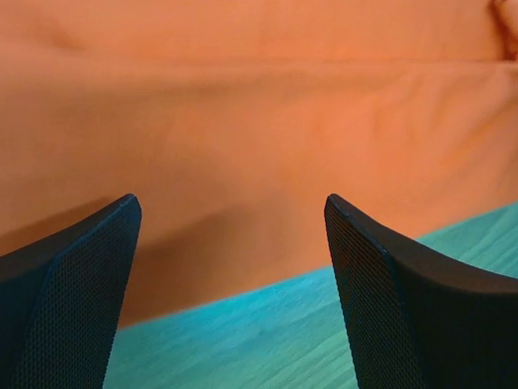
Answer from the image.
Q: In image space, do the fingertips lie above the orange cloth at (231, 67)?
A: No.
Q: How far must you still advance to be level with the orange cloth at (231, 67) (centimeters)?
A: The orange cloth at (231, 67) is 7.4 cm ahead.
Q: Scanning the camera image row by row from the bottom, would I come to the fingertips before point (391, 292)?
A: No.
